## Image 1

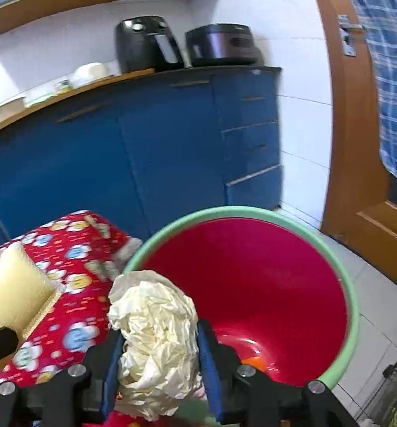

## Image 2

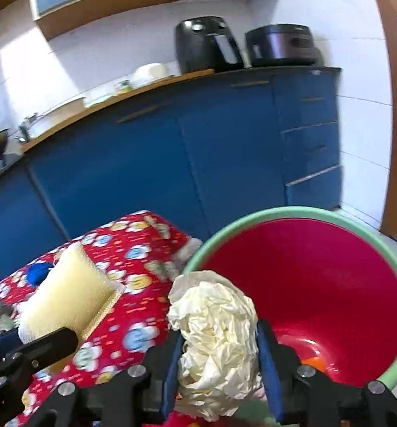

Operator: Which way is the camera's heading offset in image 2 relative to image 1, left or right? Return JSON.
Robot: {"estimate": "left"}
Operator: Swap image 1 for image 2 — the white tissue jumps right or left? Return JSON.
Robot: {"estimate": "right"}
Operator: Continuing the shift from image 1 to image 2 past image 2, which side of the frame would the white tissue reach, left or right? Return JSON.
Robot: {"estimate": "right"}
